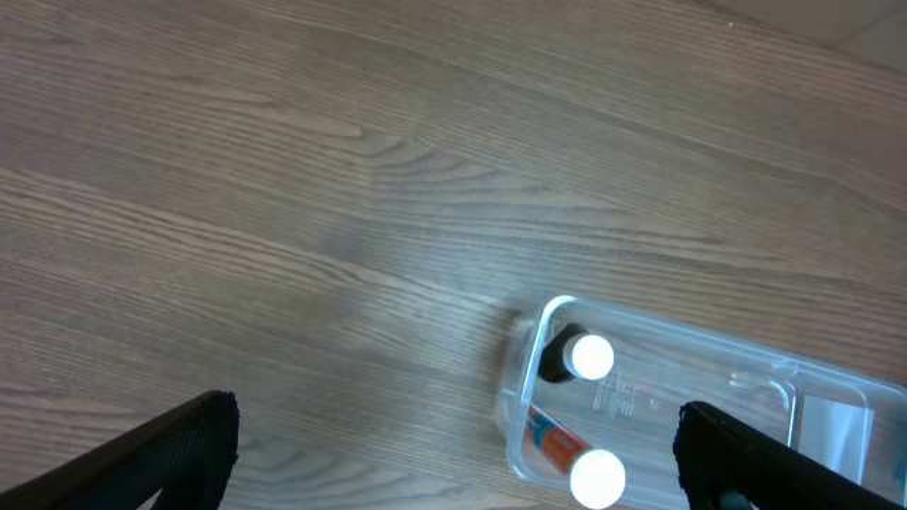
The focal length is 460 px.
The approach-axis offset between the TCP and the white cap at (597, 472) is 4.6 in.
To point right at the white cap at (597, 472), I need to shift 3.3 in to the right and 6.4 in down.
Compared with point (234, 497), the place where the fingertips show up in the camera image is higher.
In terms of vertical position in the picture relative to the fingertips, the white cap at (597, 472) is further down.
